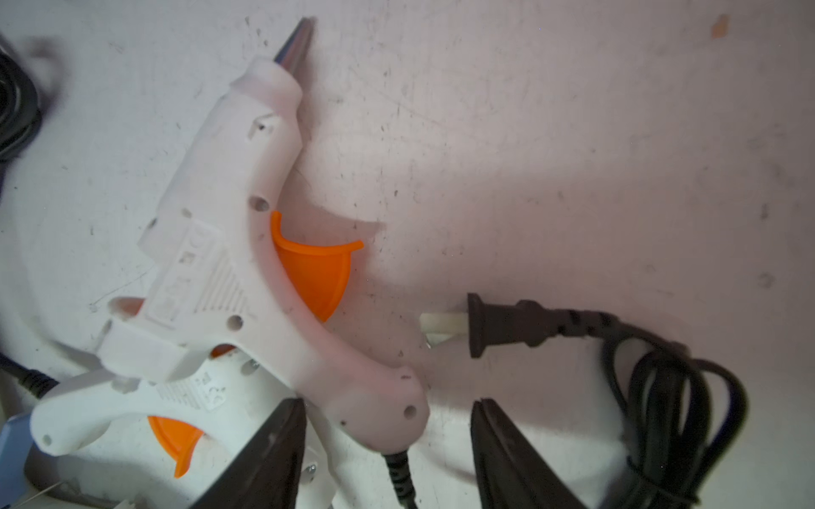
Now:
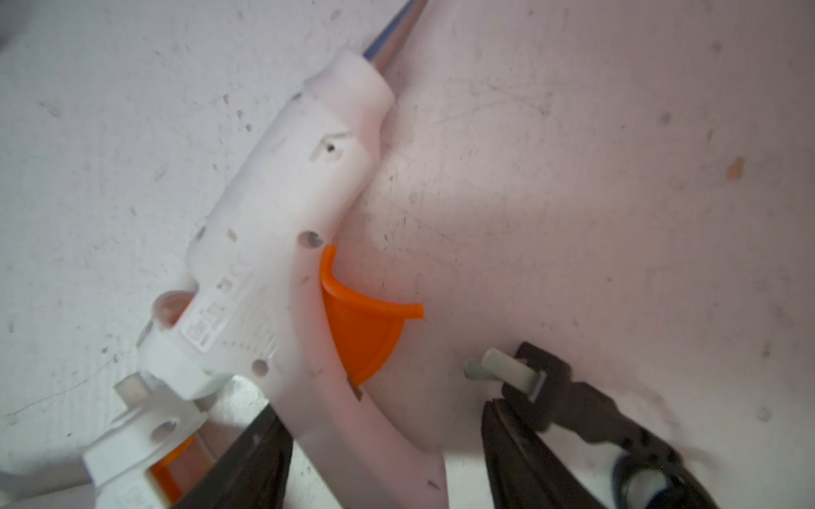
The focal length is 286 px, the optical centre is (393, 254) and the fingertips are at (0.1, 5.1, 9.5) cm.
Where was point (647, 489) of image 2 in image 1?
[633, 358]
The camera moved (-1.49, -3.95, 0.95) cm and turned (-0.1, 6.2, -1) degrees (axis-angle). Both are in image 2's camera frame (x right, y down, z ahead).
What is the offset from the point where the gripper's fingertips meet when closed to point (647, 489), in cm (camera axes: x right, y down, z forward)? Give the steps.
In image 1: (633, 358)
Lens distortion: small
Without the rotation = (633, 358) rotated by (0.1, -6.2, 1) degrees = (583, 353)
Shift in y = 353 - 489 = -136 px
Pixels from centre = 353 - 254 = 99 px
Depth = (focal length * move down - pixels from centre * move ahead) / shift = (286 * (-3.95) - 99 * 0.95) / (-136) = (-1129.7 - 94.05) / (-136) = -1223.75 / (-136) = 9.0 cm
Right of the camera: about 8.0 cm
Down from the camera: about 6.9 cm
Offset = (right, down, depth) - fingertips = (8.0, 6.9, 9.0) - (0.1, 5.1, 9.5) = (7.9, 1.8, -0.5) cm
Would the fingertips close on that exact spot? no
